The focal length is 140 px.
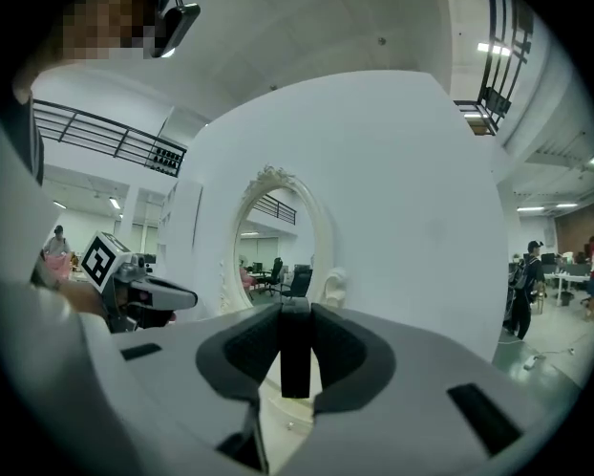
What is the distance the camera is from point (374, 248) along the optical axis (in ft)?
1.275

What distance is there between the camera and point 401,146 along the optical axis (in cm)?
36.9

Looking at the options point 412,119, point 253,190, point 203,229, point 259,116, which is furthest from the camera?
point 203,229

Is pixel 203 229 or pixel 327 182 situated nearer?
pixel 327 182

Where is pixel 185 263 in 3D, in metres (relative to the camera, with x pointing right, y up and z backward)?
(-1.038, -0.242, -1.142)

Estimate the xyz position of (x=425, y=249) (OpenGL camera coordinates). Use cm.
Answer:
(34.8, -3.4, -31.5)

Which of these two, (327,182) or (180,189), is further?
(180,189)

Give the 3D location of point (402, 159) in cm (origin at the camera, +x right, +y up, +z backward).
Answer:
(34.0, 25.2, -36.7)

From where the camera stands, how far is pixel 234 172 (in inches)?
35.87

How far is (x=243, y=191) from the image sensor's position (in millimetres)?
801

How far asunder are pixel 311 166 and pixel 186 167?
9.130 ft

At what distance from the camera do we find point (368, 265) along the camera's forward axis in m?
0.392

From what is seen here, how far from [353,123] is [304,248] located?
539 millimetres

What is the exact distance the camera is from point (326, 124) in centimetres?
53.6

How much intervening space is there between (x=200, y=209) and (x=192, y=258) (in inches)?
18.59

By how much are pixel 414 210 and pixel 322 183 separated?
32.1cm

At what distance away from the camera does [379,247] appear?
15.03 inches

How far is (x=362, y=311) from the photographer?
376 millimetres

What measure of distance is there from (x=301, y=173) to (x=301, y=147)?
146 mm

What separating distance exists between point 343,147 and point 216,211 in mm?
950

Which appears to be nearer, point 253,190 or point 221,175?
point 253,190

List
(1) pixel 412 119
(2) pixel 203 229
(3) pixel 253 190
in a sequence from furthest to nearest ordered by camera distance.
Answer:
(2) pixel 203 229 → (3) pixel 253 190 → (1) pixel 412 119

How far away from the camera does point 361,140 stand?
444 millimetres
